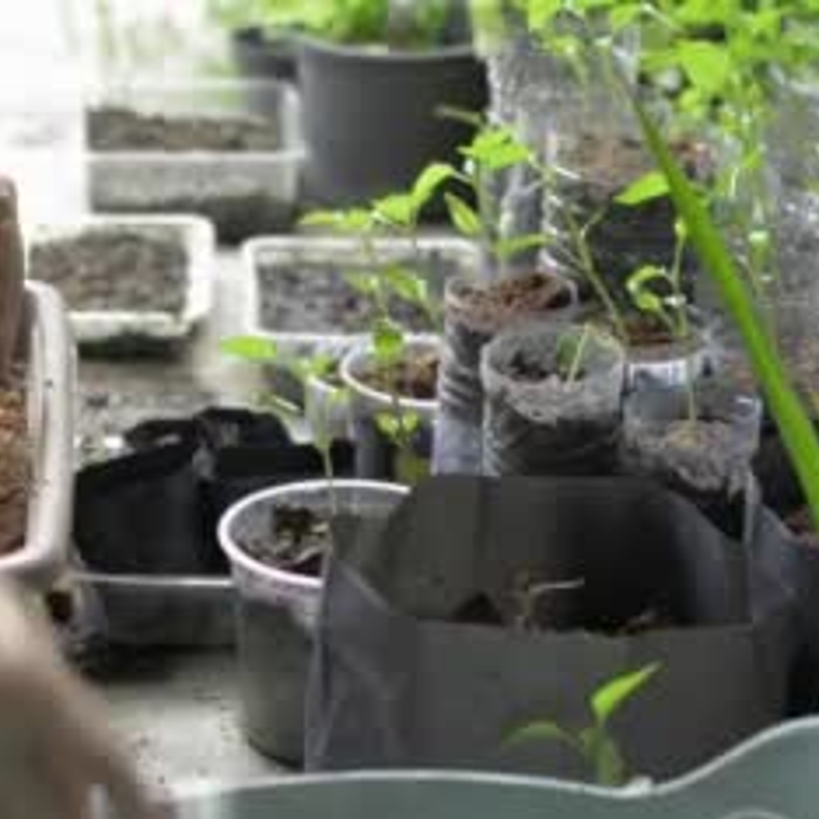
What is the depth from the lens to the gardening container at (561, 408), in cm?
146.4
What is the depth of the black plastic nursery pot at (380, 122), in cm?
256.4
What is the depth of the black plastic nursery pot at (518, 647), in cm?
125.2
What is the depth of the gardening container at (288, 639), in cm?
152.4
